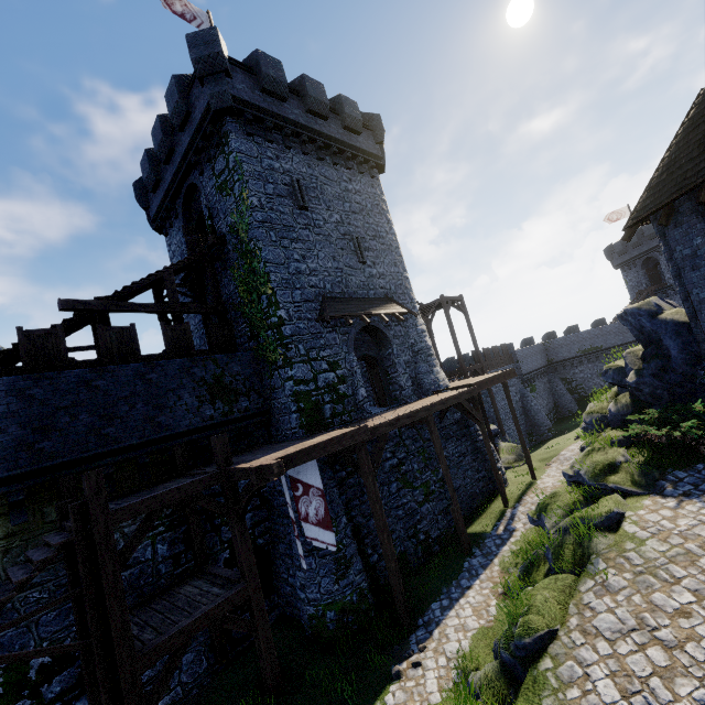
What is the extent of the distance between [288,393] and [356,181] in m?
13.0

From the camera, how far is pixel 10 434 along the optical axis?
920 centimetres

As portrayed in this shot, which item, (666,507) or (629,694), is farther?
(666,507)

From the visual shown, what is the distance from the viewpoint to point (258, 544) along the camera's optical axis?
44.7 feet

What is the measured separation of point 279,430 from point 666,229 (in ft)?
51.5

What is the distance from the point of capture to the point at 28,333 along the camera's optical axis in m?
10.7

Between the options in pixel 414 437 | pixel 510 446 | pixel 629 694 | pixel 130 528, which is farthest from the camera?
pixel 510 446

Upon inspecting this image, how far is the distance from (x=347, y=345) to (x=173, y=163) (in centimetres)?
1318

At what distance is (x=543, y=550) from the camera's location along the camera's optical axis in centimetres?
920

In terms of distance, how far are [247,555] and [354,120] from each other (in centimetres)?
2116

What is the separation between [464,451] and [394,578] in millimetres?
9039

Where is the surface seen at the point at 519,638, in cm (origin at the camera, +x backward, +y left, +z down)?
(-688, -325, 558)

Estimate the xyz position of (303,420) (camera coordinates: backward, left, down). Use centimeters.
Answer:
(-1362, 189, 262)

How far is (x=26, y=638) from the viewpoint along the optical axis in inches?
346

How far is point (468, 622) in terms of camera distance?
9.91 meters

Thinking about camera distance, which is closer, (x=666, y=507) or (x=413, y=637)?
(x=666, y=507)

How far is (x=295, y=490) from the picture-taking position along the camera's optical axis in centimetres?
962

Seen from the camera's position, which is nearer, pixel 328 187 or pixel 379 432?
pixel 379 432

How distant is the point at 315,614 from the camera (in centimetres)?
1104

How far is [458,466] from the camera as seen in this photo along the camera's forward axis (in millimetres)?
17688

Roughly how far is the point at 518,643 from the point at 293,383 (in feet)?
32.5

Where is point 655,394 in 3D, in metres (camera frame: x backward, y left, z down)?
(-12.39, -10.67, 1.49)

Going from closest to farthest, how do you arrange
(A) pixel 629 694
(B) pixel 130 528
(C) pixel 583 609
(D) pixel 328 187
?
(A) pixel 629 694, (C) pixel 583 609, (B) pixel 130 528, (D) pixel 328 187
